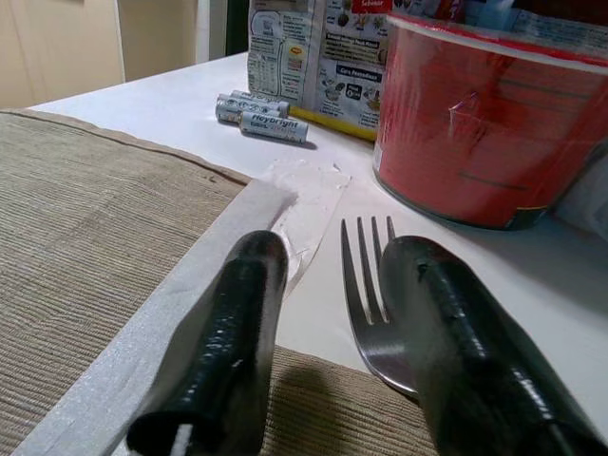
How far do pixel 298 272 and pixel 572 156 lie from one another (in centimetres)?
13.9

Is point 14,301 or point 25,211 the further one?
point 25,211

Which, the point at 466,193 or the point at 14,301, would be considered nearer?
the point at 14,301

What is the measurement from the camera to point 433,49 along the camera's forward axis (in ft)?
0.565

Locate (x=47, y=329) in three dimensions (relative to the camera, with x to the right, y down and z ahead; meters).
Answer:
(-0.072, 0.030, 0.107)

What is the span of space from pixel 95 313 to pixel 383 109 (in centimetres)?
17.9

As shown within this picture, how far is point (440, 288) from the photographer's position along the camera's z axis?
0.077 m

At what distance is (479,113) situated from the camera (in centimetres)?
17.0

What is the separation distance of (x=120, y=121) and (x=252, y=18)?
0.436 ft

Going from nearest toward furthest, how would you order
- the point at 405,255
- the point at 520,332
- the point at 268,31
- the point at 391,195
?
the point at 520,332 < the point at 405,255 < the point at 391,195 < the point at 268,31

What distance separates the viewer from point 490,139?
0.570 feet

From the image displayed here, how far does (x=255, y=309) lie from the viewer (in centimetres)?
7.4

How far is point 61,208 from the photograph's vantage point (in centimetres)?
15.3

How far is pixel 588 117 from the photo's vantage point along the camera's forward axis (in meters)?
0.163

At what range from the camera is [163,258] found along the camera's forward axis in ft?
0.457

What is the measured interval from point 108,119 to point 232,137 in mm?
77

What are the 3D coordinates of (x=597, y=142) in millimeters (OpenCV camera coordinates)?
(134, -37, 173)

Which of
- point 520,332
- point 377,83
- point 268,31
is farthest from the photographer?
point 268,31

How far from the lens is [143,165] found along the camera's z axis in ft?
0.635

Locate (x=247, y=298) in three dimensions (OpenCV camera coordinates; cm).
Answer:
(-1.1, 1.5, 7.5)

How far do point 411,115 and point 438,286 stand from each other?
0.450 ft

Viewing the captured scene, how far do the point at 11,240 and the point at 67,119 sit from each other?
0.391 feet

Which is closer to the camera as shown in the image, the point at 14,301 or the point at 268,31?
the point at 14,301
